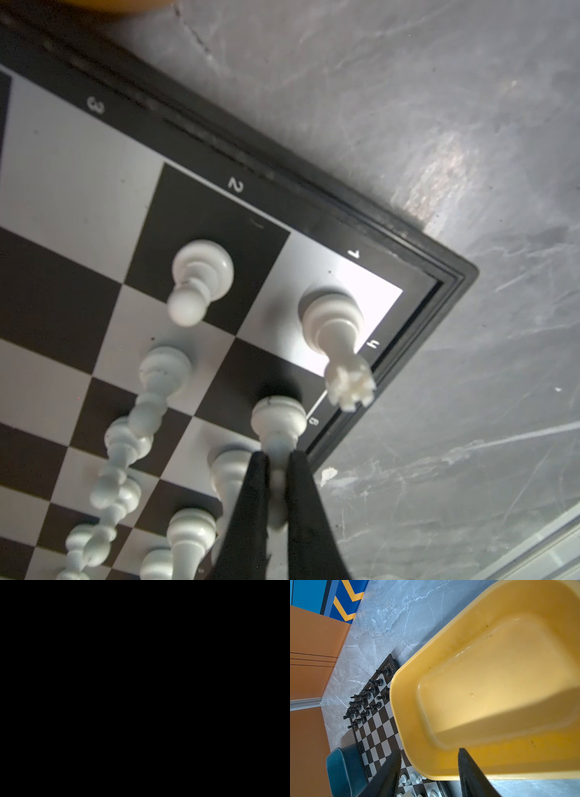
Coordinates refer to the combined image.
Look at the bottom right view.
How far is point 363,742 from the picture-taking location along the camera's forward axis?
0.384 meters

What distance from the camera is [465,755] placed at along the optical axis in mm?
84

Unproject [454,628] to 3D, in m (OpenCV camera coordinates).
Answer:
(0.023, -0.068, 0.147)

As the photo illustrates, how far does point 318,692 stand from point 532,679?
1014mm

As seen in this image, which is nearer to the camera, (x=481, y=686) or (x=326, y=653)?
(x=481, y=686)

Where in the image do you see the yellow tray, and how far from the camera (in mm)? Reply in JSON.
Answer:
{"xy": [504, 664], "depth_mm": 170}

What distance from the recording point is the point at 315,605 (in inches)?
14.42

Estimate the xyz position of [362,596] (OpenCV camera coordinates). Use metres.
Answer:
(-0.256, -0.302, 0.407)

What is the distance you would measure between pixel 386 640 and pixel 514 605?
28.3 cm

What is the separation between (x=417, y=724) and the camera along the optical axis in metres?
0.238

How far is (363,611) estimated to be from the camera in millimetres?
373

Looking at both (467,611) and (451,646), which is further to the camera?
(451,646)

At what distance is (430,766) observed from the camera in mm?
192

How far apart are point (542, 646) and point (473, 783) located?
162mm

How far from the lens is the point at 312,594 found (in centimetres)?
33.9

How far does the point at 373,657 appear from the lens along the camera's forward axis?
0.357 meters

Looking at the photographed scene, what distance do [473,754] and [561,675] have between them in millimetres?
137

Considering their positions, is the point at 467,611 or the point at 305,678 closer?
the point at 467,611
